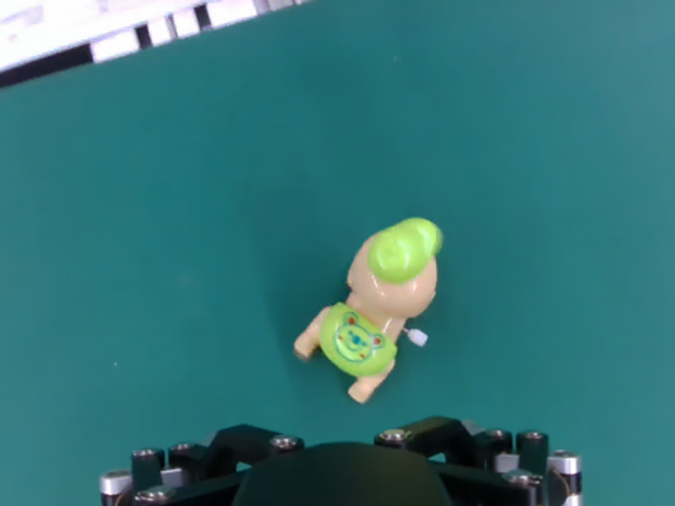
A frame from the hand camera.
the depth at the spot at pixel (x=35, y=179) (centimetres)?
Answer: 40.3 cm
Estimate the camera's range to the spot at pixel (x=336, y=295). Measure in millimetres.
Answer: 387 mm
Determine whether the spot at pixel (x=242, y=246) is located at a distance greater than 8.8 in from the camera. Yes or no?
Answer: yes
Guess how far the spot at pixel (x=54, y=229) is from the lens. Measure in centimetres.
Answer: 39.7 cm
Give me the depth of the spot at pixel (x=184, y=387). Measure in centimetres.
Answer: 37.9 cm
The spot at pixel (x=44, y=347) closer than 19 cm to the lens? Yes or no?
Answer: no
